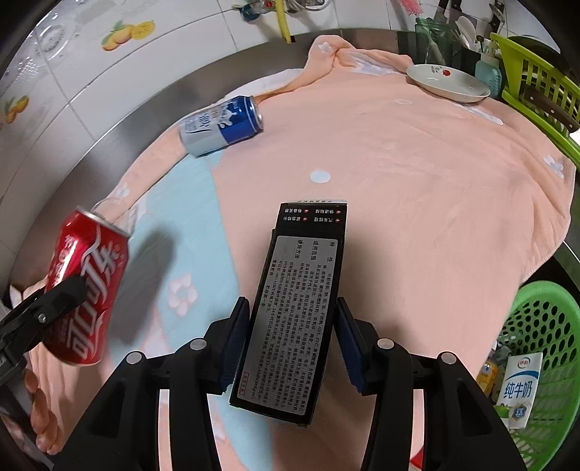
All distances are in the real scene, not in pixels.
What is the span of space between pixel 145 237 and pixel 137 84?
0.29m

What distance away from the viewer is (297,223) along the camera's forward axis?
0.435ft

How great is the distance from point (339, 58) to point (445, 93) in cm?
28.9

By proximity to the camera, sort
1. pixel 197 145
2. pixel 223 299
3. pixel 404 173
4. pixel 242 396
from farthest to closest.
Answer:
1. pixel 197 145
2. pixel 404 173
3. pixel 223 299
4. pixel 242 396

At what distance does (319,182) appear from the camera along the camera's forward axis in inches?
8.09

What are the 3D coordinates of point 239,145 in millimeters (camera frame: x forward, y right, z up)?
(285, -70, 142)

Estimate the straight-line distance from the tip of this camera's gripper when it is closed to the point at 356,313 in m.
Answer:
0.04

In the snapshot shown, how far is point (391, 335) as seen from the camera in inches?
4.80

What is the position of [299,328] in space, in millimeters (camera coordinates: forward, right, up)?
(105, 5, -41)

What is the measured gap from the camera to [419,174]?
7.13 inches

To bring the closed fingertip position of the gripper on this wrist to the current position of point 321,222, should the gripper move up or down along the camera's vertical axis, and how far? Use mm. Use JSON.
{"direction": "up", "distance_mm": 51}

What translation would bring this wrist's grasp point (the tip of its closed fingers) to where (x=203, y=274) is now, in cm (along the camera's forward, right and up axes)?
(5.3, -7.5, 1.2)

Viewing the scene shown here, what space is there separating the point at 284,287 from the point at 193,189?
0.20m

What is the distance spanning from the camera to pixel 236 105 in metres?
0.24

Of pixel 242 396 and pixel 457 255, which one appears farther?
pixel 457 255

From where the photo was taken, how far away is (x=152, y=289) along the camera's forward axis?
0.621ft

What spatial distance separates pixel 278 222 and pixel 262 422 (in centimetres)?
13.2

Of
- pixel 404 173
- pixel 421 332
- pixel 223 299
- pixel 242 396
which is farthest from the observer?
pixel 404 173

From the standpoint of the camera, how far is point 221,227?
20.6 centimetres

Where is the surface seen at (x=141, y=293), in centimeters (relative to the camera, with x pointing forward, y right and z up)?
(19.0, -15.2, -4.9)

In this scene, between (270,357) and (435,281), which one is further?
(435,281)

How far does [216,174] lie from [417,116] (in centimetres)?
28.4

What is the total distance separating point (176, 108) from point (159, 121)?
38 mm

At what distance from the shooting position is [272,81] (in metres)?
0.34

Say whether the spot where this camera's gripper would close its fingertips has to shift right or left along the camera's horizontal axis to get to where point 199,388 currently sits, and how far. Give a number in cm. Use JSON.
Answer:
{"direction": "left", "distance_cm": 2.9}

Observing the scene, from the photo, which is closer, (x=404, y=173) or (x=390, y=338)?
(x=390, y=338)

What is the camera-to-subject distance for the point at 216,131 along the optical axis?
0.26m
